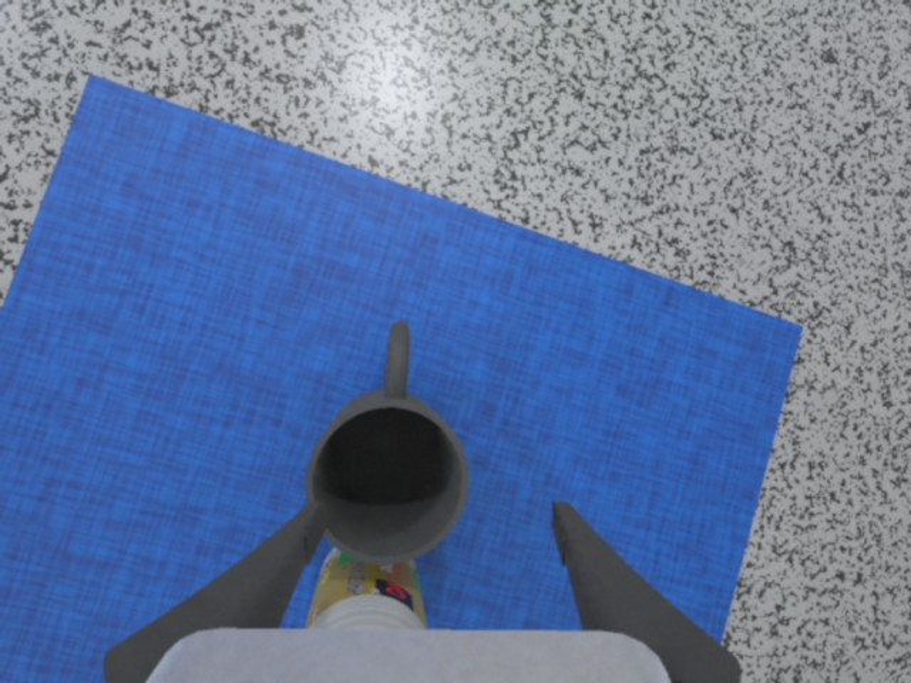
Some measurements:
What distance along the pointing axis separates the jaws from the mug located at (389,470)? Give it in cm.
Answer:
approximately 13.0 cm
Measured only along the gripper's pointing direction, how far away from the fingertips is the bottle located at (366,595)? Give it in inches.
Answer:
approximately 1.8 in
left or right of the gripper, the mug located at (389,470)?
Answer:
left
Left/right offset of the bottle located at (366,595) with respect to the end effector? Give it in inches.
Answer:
left 1.3 in
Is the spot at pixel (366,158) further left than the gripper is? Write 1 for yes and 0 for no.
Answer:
1
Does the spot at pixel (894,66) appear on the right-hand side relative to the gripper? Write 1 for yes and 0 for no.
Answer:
1
